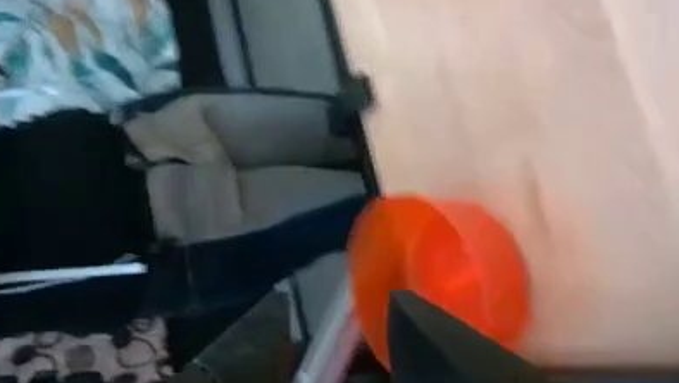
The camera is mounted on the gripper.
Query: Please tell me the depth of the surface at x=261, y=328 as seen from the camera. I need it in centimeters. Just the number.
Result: 8.5
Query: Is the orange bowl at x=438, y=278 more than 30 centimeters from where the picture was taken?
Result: yep
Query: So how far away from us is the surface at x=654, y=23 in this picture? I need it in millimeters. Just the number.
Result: 261
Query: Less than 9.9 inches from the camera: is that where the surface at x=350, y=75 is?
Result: nope
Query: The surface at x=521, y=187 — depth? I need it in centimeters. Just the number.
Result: 32.9
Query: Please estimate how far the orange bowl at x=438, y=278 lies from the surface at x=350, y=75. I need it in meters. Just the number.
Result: 0.180
